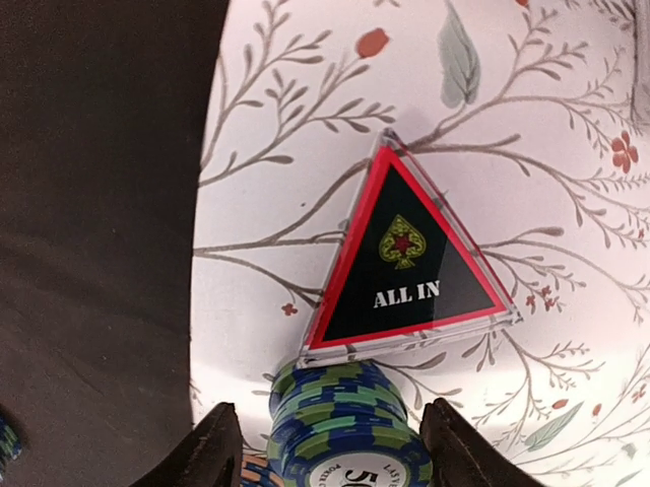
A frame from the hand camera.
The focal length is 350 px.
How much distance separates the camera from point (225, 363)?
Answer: 10.2 centimetres
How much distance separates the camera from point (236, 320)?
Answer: 9.8 centimetres
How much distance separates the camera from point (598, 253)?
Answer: 9.4 centimetres
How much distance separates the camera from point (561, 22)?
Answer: 7.4 centimetres
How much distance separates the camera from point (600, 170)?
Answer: 8.6 centimetres
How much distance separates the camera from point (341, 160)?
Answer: 8.6 centimetres
